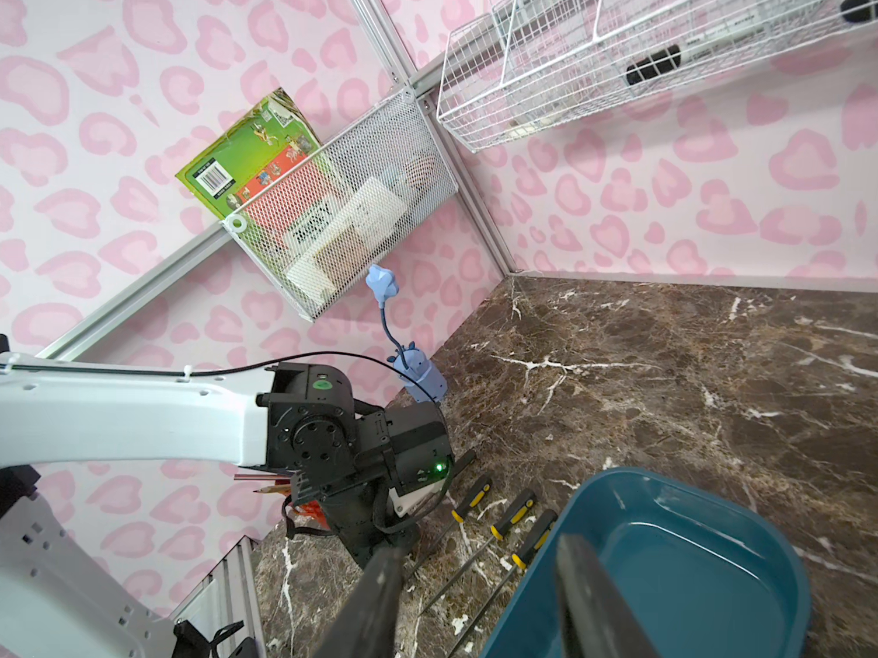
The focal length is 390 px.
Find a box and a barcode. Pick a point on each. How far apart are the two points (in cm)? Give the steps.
Box: at (270, 140), depth ≈ 57.6 cm
Barcode: at (212, 177), depth ≈ 55.1 cm
Offset in the image plane ≈ 9.2 cm
Depth offset = 57.6 - 55.1 = 2.5 cm
Distance = √(offset in the image plane² + depth offset²) = √(9.2² + 2.5²) = 9.5 cm
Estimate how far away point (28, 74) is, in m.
0.49
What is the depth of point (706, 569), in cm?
31.5
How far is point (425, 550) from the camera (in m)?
0.48
